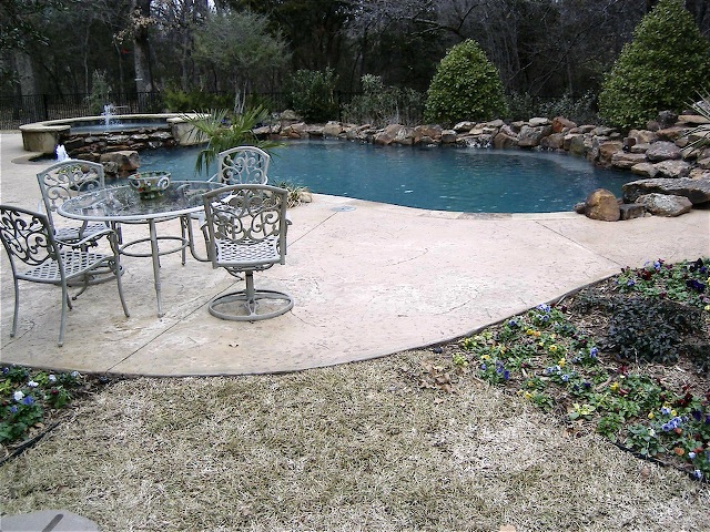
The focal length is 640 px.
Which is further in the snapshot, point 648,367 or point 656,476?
point 648,367

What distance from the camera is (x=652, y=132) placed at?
33.3 ft

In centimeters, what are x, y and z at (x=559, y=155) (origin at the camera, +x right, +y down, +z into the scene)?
(376, -203, 1173)

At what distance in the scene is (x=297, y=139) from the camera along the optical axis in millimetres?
15461

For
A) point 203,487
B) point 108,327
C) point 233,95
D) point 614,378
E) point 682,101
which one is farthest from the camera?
point 233,95

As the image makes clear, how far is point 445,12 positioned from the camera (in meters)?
15.8

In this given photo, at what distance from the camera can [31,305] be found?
3.96 m

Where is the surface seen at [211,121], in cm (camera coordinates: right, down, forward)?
(-158, -159, 701)

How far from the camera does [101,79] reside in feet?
56.1

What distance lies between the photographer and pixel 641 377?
2967 mm

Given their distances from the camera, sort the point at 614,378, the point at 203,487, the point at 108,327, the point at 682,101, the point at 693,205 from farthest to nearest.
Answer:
the point at 682,101, the point at 693,205, the point at 108,327, the point at 614,378, the point at 203,487

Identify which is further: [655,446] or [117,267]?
[117,267]

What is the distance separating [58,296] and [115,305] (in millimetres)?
440

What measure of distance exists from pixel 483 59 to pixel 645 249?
9663 millimetres

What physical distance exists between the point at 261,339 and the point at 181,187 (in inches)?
54.0

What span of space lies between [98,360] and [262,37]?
15339 millimetres

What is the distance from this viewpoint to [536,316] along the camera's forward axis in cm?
362

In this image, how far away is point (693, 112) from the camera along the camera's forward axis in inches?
403

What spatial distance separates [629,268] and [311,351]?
2402 mm

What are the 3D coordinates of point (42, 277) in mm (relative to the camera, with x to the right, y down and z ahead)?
(-1655, 62, 3383)

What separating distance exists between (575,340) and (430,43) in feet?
53.1

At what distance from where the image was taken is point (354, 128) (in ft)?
49.0

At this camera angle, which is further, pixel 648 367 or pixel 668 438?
pixel 648 367
